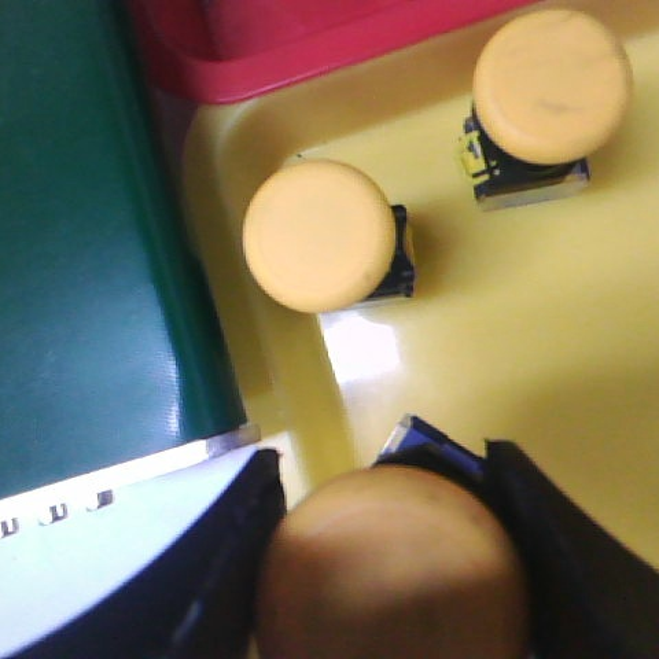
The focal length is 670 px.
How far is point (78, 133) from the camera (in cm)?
18.2
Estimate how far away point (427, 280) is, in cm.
24.2
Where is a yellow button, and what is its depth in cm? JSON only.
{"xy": [553, 72], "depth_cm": 16.5}
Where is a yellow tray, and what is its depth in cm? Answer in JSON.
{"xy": [626, 328], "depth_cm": 23.3}
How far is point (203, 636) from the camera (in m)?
0.067
